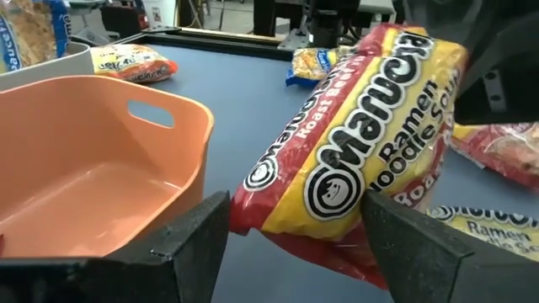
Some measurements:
- Determine how far the end effector tips are from the orange tray seen at (93, 168). Tell me briefly.
- Distance is 8.0 inches.
